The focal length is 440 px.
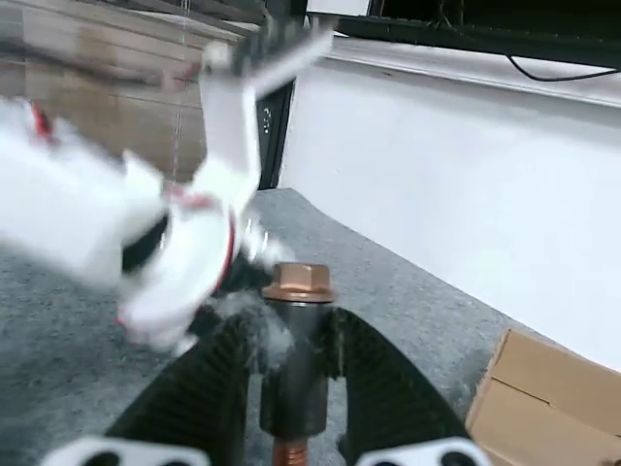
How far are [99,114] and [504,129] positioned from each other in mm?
522

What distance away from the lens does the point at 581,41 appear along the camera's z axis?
0.40 metres

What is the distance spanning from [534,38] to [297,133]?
0.41 m

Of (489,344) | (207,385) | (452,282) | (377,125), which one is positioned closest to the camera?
(207,385)

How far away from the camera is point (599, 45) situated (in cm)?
39.3

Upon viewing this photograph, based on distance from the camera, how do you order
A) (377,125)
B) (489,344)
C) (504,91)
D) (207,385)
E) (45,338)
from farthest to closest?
(377,125)
(504,91)
(489,344)
(45,338)
(207,385)

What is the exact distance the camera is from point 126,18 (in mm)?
564

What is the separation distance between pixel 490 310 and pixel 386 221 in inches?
7.51

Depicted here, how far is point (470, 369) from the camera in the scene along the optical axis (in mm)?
390

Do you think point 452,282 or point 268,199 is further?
point 268,199

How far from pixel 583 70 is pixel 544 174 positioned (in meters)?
0.11

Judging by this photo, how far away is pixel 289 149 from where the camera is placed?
779 mm

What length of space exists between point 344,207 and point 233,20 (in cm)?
32.1

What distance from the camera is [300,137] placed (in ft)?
2.47

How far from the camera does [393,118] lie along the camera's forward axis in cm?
60.0

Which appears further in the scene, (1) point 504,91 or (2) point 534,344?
(1) point 504,91

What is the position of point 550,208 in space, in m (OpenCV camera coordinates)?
(0.241, -0.026, 0.462)

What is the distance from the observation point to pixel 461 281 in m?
0.55

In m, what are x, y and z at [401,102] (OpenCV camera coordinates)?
(0.106, -0.175, 0.587)

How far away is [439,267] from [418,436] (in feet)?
1.66

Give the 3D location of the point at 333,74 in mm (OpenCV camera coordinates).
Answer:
(18, -245, 676)

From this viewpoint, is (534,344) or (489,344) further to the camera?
(489,344)

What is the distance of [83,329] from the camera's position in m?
0.35
